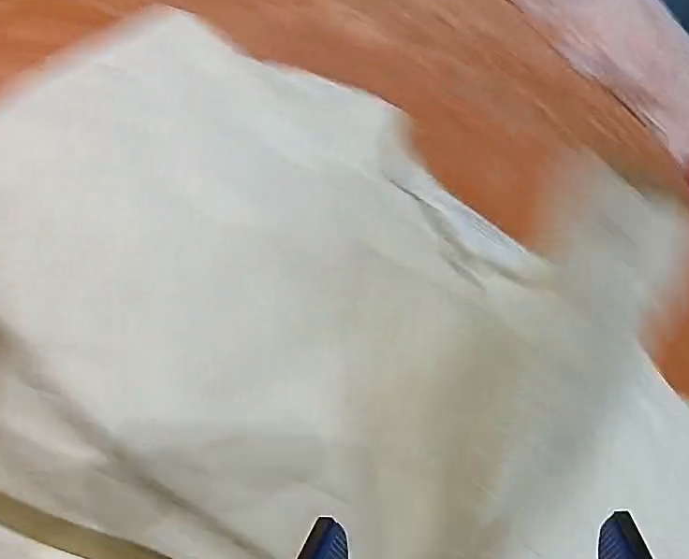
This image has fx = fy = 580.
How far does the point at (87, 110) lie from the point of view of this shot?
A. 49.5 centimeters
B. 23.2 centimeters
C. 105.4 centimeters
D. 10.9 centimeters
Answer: B. 23.2 centimeters
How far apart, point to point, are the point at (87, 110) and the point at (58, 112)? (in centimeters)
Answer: 1.5 centimeters.
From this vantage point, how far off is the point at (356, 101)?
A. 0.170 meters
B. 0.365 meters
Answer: B. 0.365 meters
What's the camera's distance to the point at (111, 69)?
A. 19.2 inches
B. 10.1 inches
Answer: B. 10.1 inches
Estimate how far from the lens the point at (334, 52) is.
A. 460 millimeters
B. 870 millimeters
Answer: A. 460 millimeters
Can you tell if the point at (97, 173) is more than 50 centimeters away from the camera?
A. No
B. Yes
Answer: A. No
